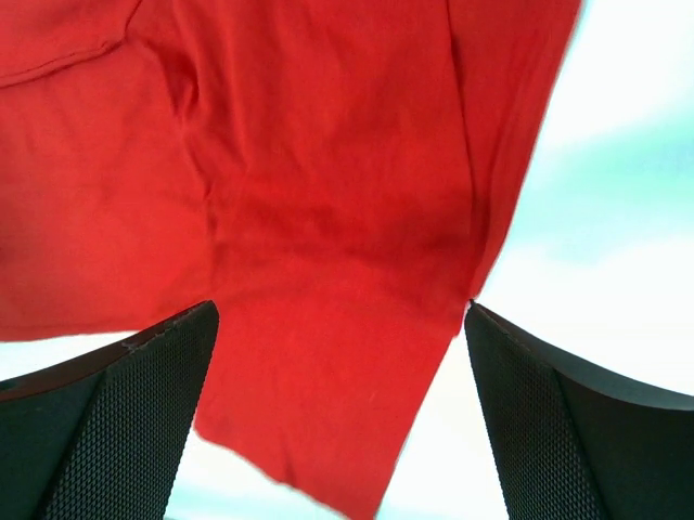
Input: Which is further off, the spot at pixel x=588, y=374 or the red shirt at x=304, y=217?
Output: the red shirt at x=304, y=217
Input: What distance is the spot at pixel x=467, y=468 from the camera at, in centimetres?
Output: 26.5 centimetres
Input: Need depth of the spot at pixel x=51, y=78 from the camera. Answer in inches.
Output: 11.0 inches
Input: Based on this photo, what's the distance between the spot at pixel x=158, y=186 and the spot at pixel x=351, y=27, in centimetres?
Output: 16.3 centimetres
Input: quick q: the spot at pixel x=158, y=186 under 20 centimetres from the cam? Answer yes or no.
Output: no
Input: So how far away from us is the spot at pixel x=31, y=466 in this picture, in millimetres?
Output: 66 millimetres
